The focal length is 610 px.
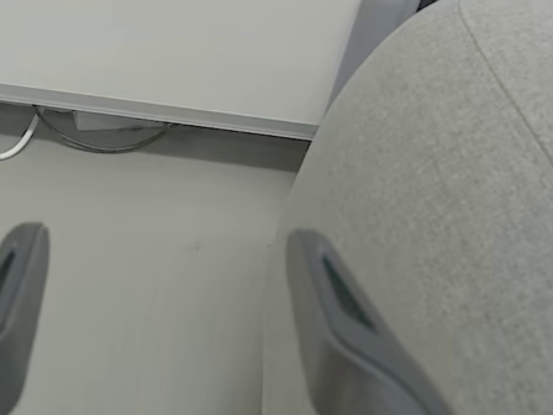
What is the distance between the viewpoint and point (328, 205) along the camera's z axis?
296mm

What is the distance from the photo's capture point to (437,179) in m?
0.222

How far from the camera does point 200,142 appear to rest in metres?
0.738

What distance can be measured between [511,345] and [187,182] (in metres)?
0.543

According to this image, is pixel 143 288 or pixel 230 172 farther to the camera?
pixel 230 172

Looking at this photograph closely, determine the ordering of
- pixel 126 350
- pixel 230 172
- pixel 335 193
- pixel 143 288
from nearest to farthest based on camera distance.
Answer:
pixel 335 193 → pixel 126 350 → pixel 143 288 → pixel 230 172

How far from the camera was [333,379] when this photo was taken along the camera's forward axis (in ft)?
0.270

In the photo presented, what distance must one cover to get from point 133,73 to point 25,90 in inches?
4.75

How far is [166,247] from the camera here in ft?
1.945

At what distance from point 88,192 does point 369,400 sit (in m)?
0.594

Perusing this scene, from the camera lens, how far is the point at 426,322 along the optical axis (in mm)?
191

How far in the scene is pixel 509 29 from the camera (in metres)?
0.264

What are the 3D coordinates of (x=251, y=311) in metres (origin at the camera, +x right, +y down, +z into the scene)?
(-0.026, 0.096, 0.558)

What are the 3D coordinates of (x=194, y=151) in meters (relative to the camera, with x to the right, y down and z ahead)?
(-0.102, -0.068, 0.724)

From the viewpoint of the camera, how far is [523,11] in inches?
10.88

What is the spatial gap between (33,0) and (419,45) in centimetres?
41.0

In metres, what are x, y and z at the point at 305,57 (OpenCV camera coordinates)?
(0.026, -0.151, 0.622)

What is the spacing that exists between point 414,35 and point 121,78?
386mm

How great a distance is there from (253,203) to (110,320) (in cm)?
22.8

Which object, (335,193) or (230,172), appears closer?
(335,193)

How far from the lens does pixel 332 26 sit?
602mm

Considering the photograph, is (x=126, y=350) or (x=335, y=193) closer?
(x=335, y=193)

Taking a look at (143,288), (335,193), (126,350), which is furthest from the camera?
(143,288)
